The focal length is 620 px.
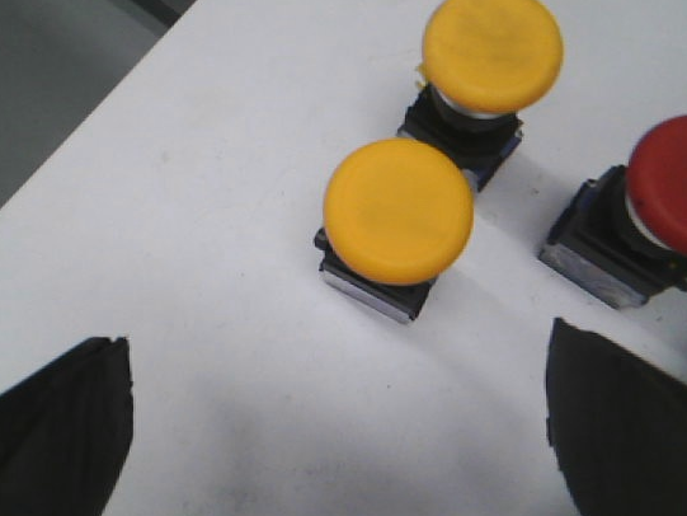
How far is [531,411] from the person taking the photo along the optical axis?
0.22 m

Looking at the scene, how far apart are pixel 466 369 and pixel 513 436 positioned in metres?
0.03

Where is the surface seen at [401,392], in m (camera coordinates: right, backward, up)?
(0.020, -0.218, -0.046)

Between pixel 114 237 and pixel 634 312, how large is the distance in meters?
0.19

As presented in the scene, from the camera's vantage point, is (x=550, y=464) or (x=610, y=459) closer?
(x=610, y=459)

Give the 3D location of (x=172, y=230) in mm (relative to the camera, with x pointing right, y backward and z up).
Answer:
(-64, -232, 10)

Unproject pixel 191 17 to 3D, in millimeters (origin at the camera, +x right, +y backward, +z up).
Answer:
(-63, -255, 100)

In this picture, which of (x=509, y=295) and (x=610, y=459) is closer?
(x=610, y=459)

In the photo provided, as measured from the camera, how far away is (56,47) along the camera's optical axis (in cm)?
107.7

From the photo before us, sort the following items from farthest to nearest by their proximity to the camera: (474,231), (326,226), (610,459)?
(474,231) → (326,226) → (610,459)

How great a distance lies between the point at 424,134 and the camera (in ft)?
0.68

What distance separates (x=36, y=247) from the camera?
0.755ft

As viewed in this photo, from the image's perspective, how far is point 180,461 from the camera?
212 millimetres

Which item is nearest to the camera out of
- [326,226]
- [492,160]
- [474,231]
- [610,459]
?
[610,459]

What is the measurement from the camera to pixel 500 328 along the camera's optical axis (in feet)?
0.73

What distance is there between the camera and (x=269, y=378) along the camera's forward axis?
219mm

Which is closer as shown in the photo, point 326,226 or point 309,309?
point 326,226

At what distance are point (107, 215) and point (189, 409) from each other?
7.9 cm

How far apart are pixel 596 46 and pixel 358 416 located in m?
0.17

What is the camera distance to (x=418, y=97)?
20.4cm

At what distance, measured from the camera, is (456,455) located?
0.21 metres

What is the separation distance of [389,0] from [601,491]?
217 millimetres

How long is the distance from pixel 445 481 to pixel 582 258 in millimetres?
86
